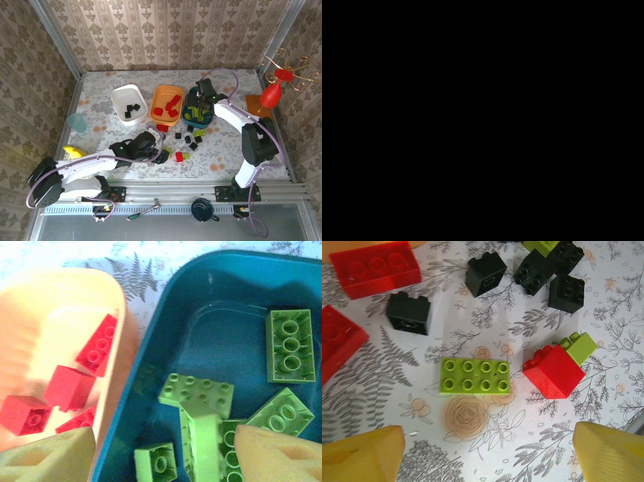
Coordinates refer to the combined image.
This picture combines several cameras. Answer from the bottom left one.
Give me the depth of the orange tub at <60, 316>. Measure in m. 0.26 metres
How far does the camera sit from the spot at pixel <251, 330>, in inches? 8 inches
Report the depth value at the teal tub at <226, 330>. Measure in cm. 21 centimetres
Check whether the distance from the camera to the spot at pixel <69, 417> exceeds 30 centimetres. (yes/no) no
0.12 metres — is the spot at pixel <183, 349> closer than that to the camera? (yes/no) no
